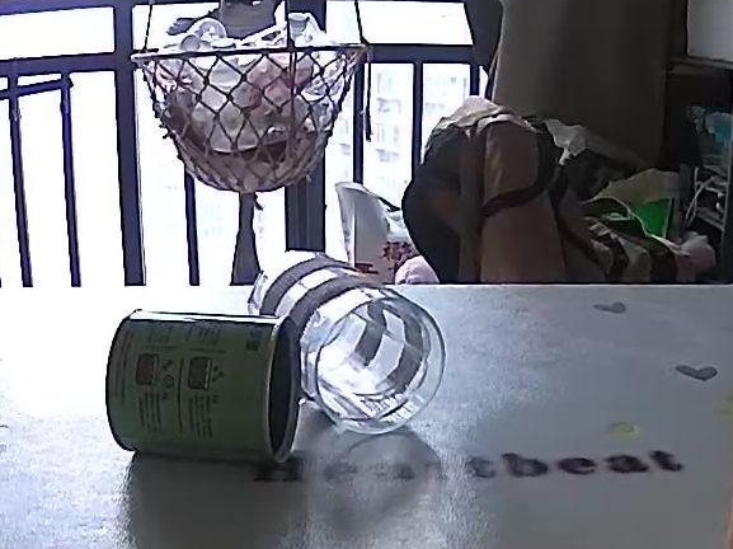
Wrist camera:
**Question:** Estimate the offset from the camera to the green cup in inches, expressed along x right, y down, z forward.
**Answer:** (-3.5, 0.4, 17.1)

